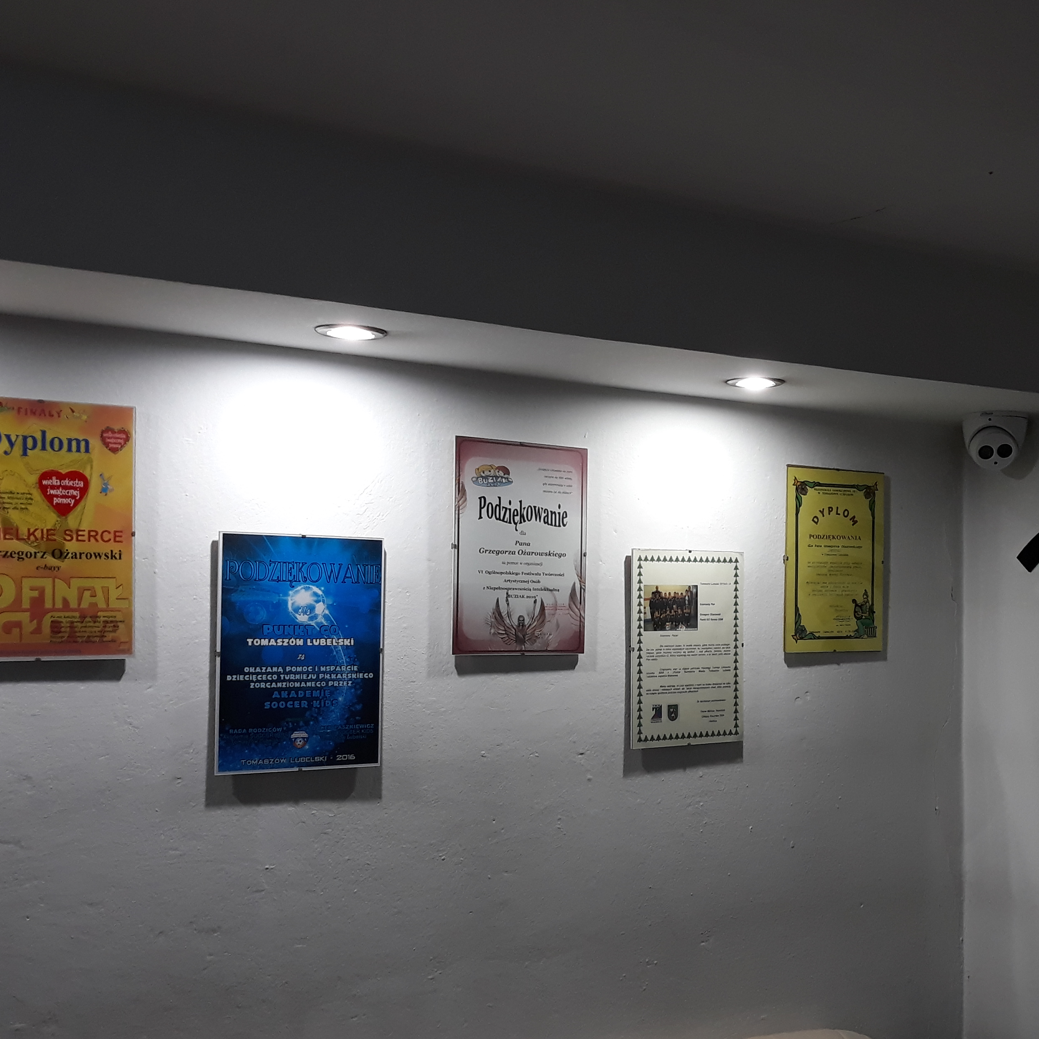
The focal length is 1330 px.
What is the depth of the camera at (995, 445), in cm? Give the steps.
Opposite edges: (962, 428), (1027, 428)
Physical size ≈ 10.9 cm
Size in the image = 1027 - 962 = 65 px
Depth = focal length × physical size / size in the image = 1330 × 10.9 / 65 = 223.0 cm
